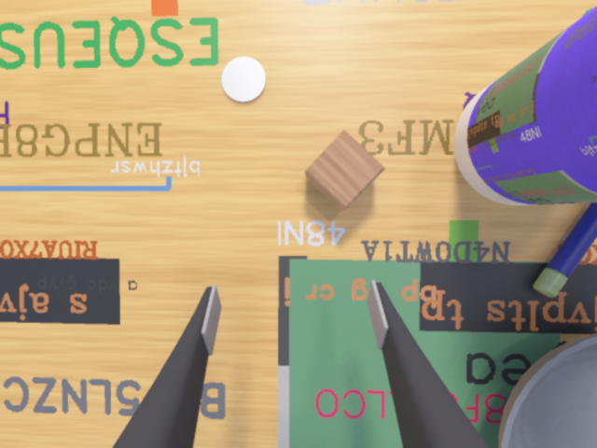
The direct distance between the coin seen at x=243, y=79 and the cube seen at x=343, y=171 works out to 8.1 cm.
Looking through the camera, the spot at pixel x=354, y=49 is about 17.6 cm away.
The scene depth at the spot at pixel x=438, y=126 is 17.5 cm.
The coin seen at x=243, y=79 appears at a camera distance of 17.7 cm.
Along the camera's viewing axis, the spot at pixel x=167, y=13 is 18.0 cm out.
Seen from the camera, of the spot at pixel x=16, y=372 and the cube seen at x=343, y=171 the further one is the spot at pixel x=16, y=372.
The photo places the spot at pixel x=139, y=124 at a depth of 18.3 cm.
